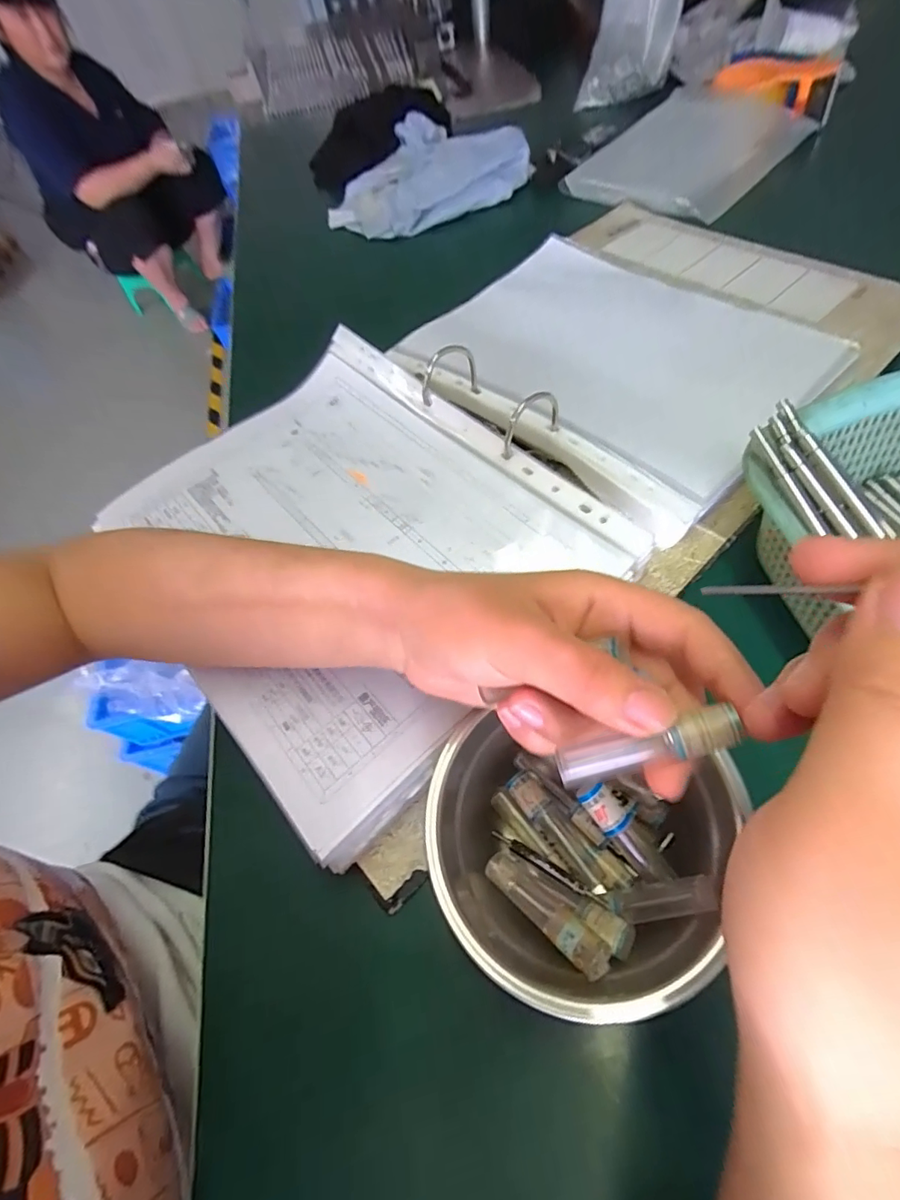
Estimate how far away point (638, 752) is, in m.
0.15
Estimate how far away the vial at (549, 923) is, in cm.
21.1
